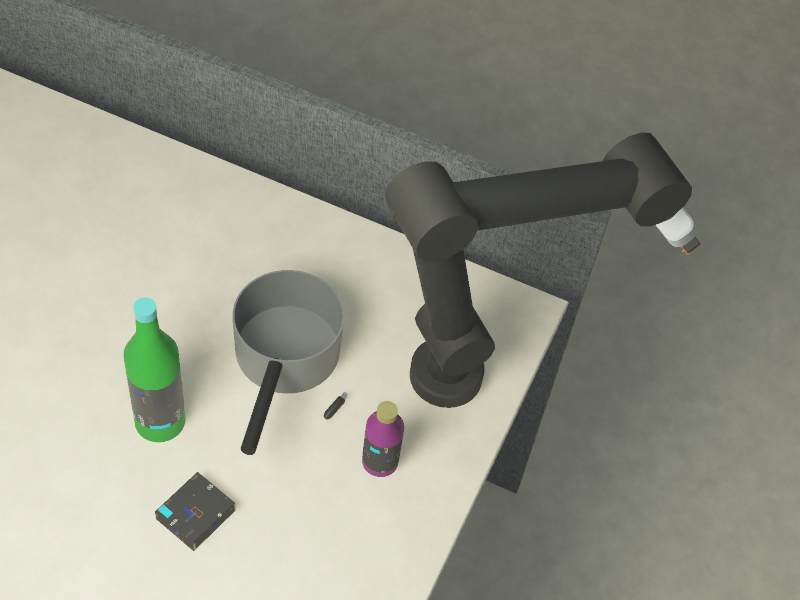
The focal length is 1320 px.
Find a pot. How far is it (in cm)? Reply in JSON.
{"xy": [285, 332], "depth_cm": 210.1}
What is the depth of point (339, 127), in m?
2.24
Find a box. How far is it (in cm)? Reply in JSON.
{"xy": [195, 511], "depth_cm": 188.5}
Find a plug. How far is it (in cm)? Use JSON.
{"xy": [335, 406], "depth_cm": 202.0}
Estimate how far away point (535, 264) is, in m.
2.29
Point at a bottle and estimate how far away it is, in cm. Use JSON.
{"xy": [383, 440], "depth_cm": 188.4}
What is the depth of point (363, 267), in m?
2.19
